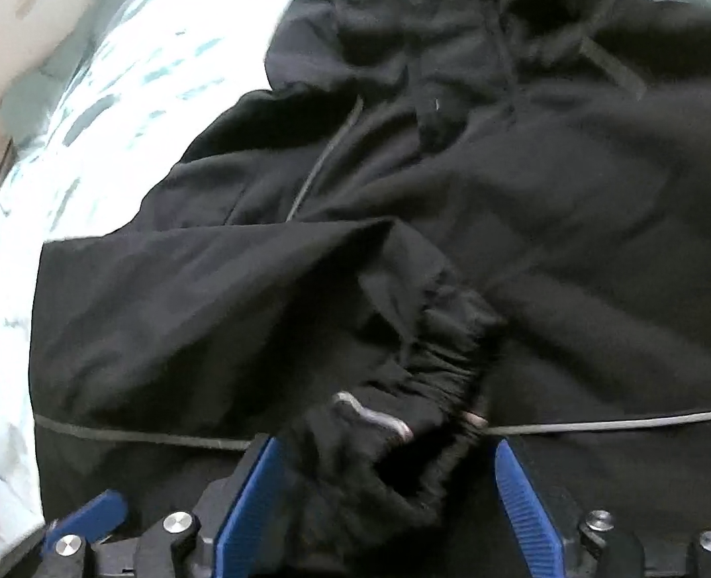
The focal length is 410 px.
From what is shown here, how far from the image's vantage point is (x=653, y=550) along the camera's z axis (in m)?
0.05

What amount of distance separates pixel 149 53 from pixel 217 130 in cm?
25.2

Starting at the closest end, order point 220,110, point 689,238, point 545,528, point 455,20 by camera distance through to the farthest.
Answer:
point 545,528 < point 689,238 < point 455,20 < point 220,110

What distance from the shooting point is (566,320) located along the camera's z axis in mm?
122

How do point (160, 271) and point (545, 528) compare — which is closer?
point (545, 528)

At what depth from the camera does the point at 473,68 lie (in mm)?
153

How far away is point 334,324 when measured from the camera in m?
0.15

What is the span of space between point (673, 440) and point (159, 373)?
0.19 metres

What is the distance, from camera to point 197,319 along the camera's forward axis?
0.14 meters

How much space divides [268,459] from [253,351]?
0.173ft

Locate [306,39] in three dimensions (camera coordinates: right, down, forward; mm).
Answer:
(-31, -148, 208)

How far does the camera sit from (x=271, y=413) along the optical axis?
151mm

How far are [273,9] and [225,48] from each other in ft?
0.16

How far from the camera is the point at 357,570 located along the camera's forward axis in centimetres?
12.7

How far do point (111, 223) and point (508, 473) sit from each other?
352mm

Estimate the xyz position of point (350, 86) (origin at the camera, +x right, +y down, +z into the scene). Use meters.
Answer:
(-0.004, -0.103, 0.188)

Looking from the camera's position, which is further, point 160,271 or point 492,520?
point 160,271

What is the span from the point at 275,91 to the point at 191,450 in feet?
0.61

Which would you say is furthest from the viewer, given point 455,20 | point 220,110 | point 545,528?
point 220,110

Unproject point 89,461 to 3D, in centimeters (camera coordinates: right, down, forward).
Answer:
(-12.4, 7.3, 14.5)

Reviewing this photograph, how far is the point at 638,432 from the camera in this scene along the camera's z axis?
0.334ft

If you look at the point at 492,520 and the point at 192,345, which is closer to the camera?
the point at 492,520

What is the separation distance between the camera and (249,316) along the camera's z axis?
0.14m
